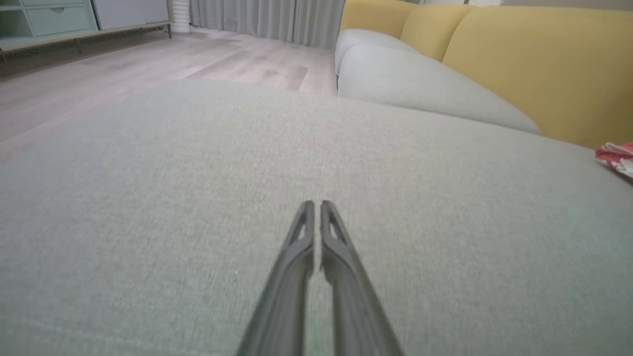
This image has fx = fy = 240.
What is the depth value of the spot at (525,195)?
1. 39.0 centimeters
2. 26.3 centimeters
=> 2.
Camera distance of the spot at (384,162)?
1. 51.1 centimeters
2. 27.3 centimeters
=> 2.
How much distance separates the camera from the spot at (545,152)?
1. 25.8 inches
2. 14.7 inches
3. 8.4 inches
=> 2.
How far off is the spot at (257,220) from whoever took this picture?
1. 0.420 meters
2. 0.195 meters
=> 2.
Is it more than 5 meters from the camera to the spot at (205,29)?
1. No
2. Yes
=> 1.
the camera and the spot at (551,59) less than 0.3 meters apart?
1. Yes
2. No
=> 2.
